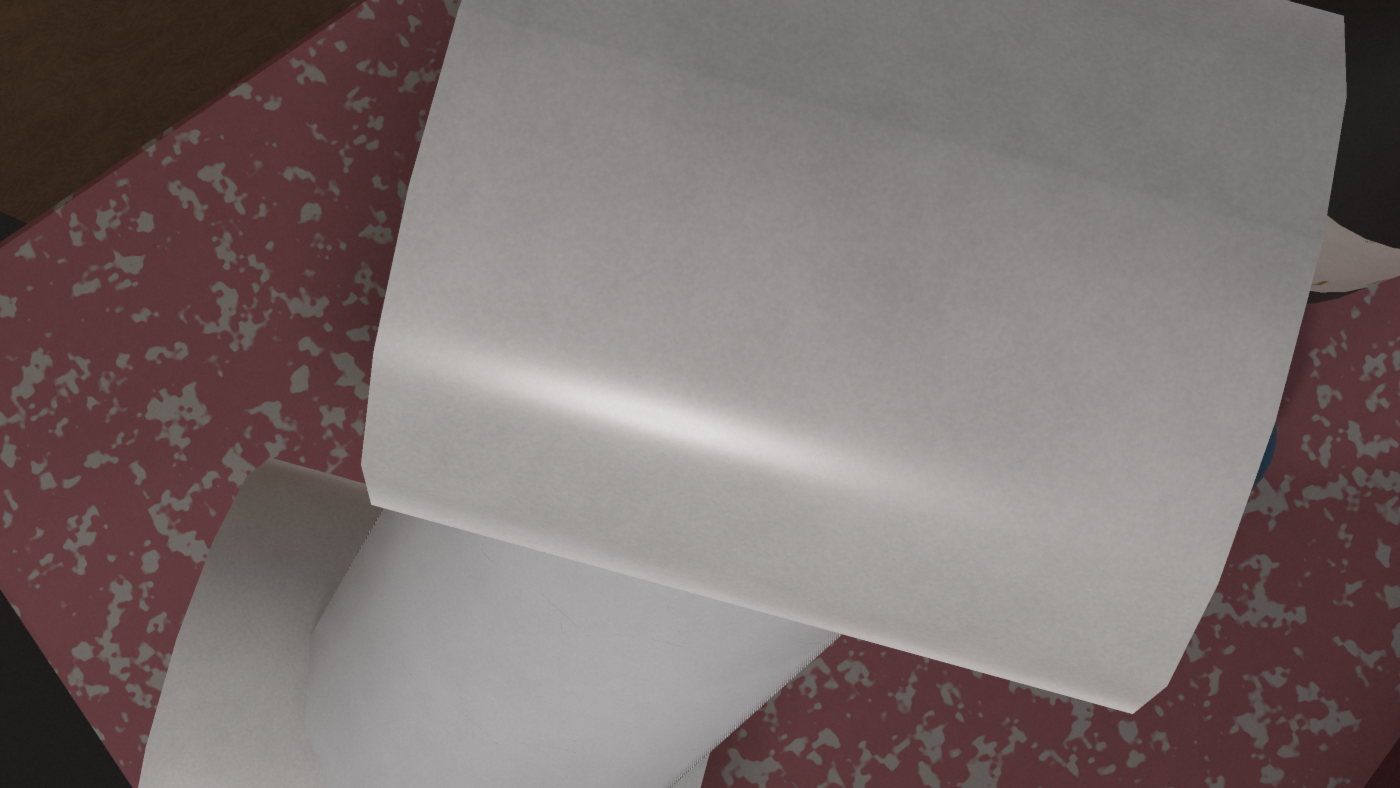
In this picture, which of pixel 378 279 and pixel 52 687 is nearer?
pixel 378 279

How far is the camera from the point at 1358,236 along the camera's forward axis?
0.65 meters

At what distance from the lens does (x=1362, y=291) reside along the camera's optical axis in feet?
2.62

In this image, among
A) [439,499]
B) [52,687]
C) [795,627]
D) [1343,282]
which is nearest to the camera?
[439,499]

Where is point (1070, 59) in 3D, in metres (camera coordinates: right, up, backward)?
(0.048, 0.043, -0.366)

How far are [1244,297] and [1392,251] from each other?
0.32 m

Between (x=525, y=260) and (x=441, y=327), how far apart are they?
0.048 ft

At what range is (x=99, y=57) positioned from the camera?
1.15m

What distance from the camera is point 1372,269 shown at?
0.69 meters

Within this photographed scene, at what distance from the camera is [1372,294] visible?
80.0 cm

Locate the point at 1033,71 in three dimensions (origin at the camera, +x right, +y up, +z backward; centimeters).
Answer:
(4.3, 4.2, -36.4)

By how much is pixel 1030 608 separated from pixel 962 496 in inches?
0.86

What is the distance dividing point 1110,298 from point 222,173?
19.24 inches

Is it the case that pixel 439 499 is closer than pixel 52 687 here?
Yes

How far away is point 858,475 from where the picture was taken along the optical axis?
365mm

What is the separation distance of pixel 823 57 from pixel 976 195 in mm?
27

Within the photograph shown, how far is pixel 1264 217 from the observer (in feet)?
1.17

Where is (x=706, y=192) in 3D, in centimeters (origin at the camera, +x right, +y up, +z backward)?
(0.1, 2.5, -35.7)

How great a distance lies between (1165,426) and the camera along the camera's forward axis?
1.171ft

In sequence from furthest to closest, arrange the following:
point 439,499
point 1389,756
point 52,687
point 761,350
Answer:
1. point 52,687
2. point 1389,756
3. point 439,499
4. point 761,350

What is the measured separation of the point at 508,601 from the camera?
0.46 metres

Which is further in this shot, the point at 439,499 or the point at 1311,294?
the point at 1311,294

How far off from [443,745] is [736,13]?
20.4cm
